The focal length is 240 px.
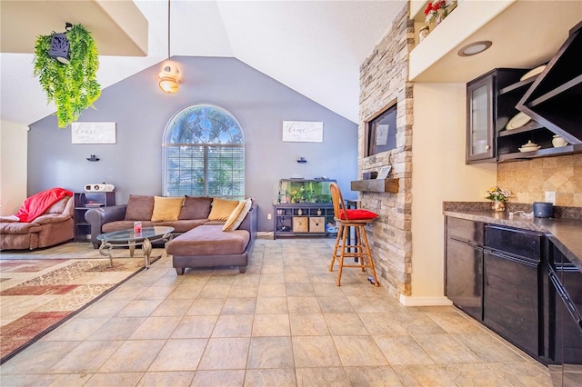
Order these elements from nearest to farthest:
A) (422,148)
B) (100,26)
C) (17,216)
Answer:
(100,26)
(422,148)
(17,216)

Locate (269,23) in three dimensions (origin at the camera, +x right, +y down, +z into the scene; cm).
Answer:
(-31, -245, 350)

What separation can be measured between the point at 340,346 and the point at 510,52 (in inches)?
94.8

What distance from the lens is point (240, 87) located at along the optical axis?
5.30 metres

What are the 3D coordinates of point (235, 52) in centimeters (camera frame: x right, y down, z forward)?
(-116, -292, 503)

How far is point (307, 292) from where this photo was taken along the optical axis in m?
2.55

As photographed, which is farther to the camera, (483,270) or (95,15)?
(483,270)

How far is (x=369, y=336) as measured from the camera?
1790 mm

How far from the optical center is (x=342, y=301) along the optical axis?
2357 mm

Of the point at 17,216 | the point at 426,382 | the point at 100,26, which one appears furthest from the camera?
the point at 17,216

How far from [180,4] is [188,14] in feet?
0.82

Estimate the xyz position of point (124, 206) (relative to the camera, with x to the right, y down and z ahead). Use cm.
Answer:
(-323, 26, 472)

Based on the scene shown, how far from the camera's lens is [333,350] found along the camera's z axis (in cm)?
163

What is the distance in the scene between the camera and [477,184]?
228 centimetres

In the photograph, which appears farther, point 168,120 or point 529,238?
point 168,120

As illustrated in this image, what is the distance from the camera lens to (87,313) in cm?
210

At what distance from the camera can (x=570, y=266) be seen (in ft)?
4.00

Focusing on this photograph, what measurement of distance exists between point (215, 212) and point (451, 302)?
3839 mm

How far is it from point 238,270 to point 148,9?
4.23 meters

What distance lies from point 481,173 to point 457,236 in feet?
2.21

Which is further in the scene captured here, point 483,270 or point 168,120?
point 168,120

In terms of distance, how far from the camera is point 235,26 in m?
4.10

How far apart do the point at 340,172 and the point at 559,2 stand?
4165mm
